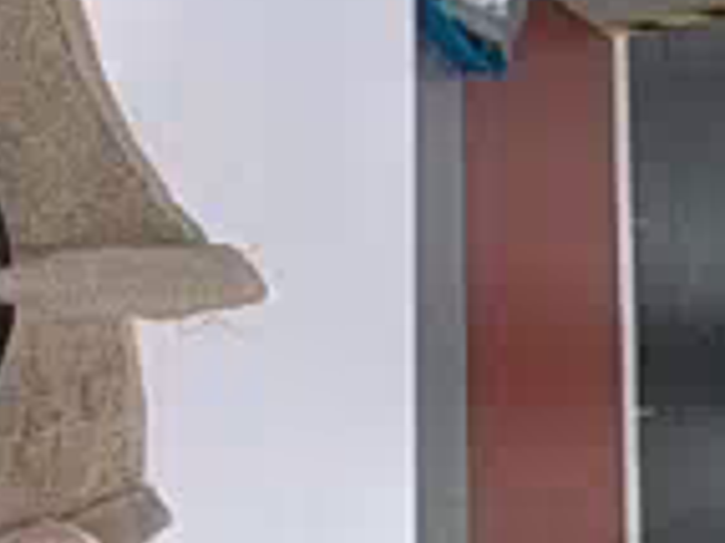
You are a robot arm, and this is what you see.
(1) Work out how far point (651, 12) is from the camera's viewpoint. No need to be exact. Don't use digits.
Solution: Two hundred sixty-eight centimetres
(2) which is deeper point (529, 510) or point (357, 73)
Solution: Point (529, 510)
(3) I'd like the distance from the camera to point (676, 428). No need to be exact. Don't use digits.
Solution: Three hundred twenty-nine centimetres
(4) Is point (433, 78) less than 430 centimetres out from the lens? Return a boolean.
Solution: True
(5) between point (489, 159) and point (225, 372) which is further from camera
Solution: Point (489, 159)
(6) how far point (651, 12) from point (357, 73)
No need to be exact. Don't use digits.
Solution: Two hundred forty-two centimetres
